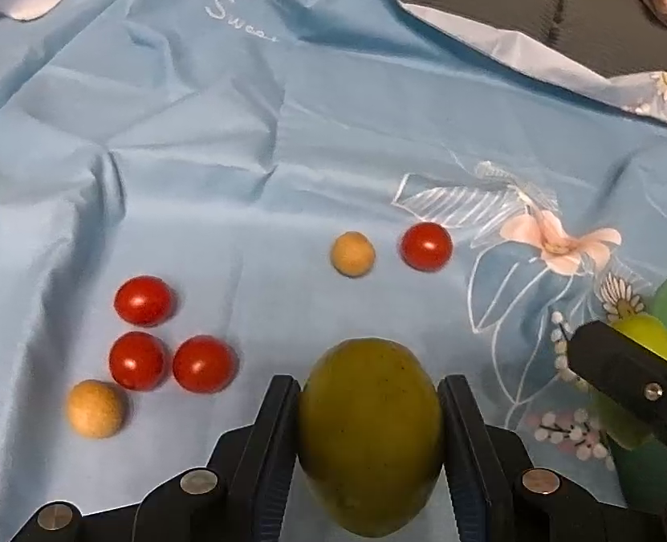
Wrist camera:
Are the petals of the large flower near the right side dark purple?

No, they're peach-coloured.

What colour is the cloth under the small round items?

The cloth is light blue.

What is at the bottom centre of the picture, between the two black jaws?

It is a green, oval fruit that looks like a mango.

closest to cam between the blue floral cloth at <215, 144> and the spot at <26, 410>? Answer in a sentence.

The closer one is the spot at <26, 410>.

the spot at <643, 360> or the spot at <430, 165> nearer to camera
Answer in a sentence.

The spot at <643, 360> is nearer the lens.

